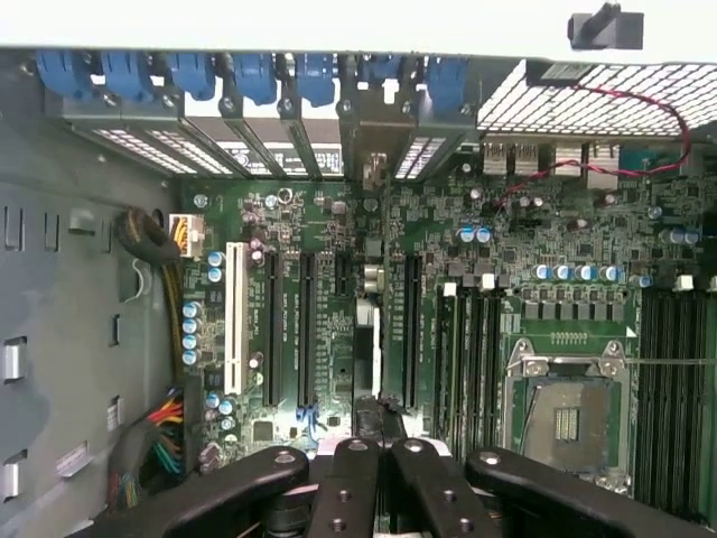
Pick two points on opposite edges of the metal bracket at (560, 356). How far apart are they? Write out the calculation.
Actual size ~ 7.0 cm
Edge pixels: (510, 356), (624, 358)
Apparent size = sqrt((624 - 510)**2 + (358 - 356)**2) = 114 px
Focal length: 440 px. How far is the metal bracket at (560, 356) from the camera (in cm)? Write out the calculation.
Depth = focal length * actual size / apparent size = 440 * 7.0 / 114 = 27.0 cm
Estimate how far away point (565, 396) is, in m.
0.26
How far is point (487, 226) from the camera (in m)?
0.26
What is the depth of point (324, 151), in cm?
19.6
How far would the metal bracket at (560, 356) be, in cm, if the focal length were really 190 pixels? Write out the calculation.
Depth = focal length * actual size / apparent size = 190 * 7.0 / 114 = 11.7 cm
